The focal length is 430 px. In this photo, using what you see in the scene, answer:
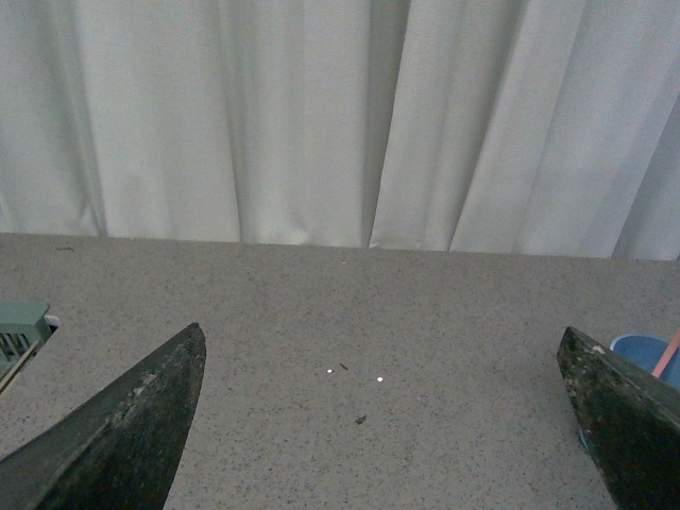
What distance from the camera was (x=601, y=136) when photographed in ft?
1.85

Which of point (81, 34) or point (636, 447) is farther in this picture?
point (81, 34)

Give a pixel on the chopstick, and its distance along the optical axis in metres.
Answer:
[667, 355], 0.357 metres

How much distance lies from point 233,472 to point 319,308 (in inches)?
8.87

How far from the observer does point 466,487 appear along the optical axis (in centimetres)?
35.5

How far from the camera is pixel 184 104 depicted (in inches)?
21.35

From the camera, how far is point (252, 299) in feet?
1.79

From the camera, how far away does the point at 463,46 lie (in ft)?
1.68

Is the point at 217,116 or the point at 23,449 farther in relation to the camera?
the point at 217,116

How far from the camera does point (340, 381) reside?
1.442ft

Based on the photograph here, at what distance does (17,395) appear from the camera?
1.344 feet

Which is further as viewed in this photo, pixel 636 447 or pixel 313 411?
pixel 313 411

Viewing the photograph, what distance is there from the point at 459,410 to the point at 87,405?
1.319ft

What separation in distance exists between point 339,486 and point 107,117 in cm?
52.2

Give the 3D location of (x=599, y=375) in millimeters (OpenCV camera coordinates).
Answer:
(52, 23, 84)

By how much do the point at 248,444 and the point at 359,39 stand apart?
0.46 meters

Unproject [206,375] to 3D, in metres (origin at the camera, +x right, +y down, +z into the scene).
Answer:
(-0.138, 0.118, 0.438)

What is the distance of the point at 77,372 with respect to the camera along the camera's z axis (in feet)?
1.43
